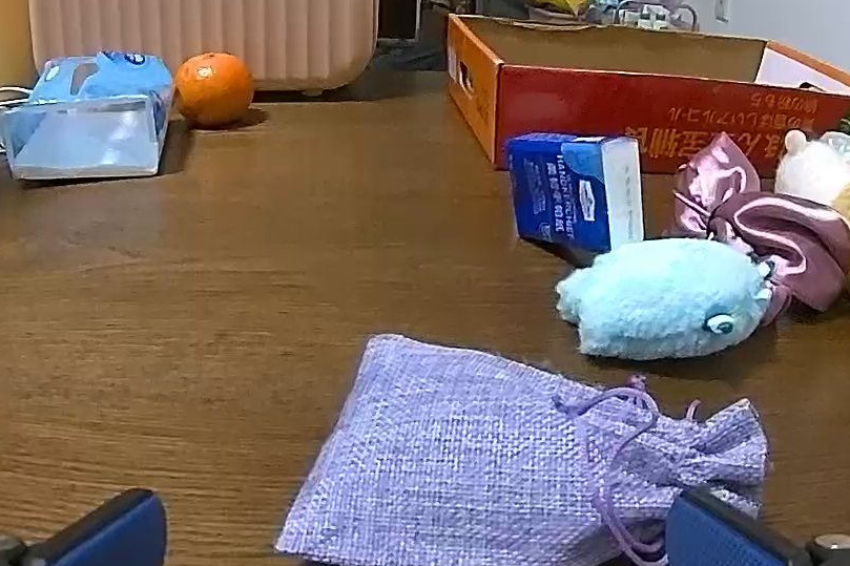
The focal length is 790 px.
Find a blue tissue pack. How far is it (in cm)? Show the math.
Location: (577, 191)
Edges: (574, 137), (574, 247)
Size in the image = 247 − 137 = 110 px
Real size ≈ 5.4 cm
Depth = focal length × real size ÷ size in the image = 790 × 5.4 ÷ 110 = 38.8 cm
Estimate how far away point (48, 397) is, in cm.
28.0
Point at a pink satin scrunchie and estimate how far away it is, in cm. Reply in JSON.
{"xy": [804, 239], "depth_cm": 34.1}
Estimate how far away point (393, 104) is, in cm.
65.1
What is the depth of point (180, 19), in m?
0.609
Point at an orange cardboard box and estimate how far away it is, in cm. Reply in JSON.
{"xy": [664, 87], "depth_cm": 49.0}
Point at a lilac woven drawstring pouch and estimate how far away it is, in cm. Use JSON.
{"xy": [460, 462], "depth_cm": 20.7}
